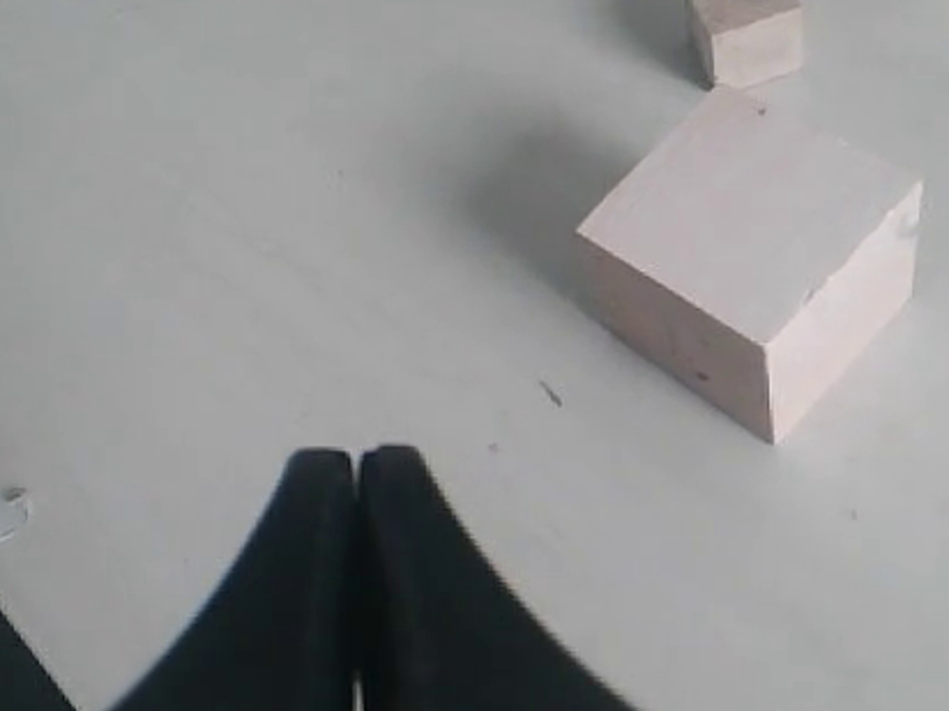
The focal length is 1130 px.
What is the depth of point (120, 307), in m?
0.56
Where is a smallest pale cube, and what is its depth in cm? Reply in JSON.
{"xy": [742, 3], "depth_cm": 48.9}
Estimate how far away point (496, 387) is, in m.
0.47
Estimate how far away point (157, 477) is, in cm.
49.9
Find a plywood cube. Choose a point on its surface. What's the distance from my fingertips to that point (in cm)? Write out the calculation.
Where the fingertips would meet: at (357, 537), depth ≈ 12.0 cm
Plywood cube: at (752, 249), depth ≈ 37.7 cm
Forward = object depth - fingertip depth = 37.7 - 12.0 = 25.7 cm
Right of the fingertips ≈ 13.4 cm
Down from the fingertips ≈ -2.3 cm
Straight-line distance = √(forward² + right² + down²) = √(25.7² + 13.4² + (-2.3)²) = 29.1 cm
